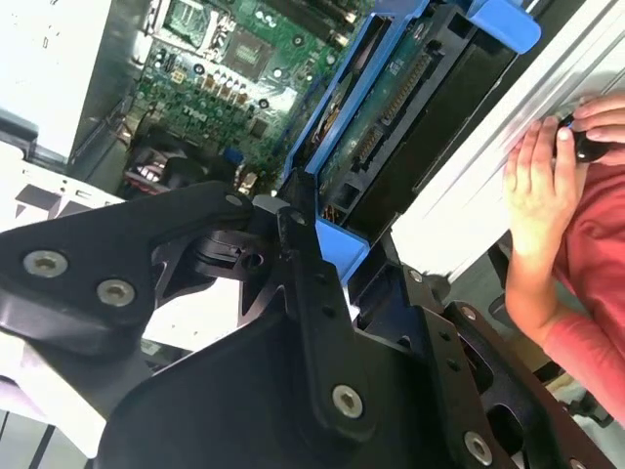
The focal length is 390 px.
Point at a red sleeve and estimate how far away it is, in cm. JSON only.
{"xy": [578, 344], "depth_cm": 64.7}
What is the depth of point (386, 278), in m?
0.125
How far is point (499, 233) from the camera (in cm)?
59.6
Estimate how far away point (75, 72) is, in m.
0.262
